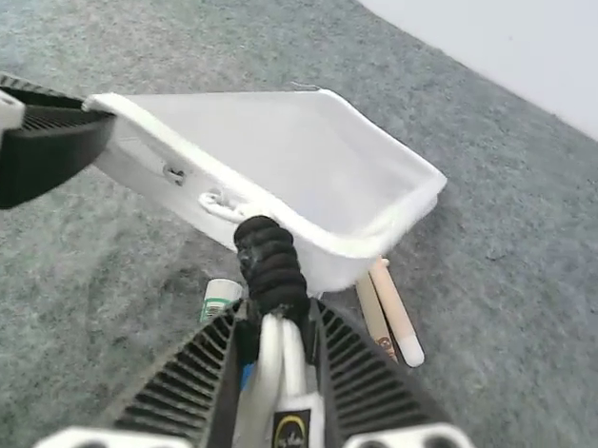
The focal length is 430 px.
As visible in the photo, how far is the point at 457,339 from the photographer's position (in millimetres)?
256

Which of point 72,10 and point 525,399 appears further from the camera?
point 72,10

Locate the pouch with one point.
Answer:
[282,157]

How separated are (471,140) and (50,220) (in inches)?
12.42

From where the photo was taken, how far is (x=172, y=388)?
8.5cm

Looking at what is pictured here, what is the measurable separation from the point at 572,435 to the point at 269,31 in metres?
0.385

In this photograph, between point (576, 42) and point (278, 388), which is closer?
point (278, 388)

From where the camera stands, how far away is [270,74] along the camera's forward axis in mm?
367

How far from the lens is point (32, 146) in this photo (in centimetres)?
11.6

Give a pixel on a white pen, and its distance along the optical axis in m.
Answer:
[396, 314], 0.255 m

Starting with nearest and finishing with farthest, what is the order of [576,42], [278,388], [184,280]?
1. [278,388]
2. [184,280]
3. [576,42]

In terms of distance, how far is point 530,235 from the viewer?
30.7 centimetres

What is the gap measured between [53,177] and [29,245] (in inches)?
6.20

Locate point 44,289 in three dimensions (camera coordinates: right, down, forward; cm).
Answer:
(-14.2, 3.7, 24.3)

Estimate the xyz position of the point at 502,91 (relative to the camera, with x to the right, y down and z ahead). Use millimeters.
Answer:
(190, -123, 398)

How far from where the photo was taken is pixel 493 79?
1.330ft

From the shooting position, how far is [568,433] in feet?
0.769

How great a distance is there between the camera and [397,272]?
27.6cm

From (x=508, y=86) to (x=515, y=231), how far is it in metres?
0.169
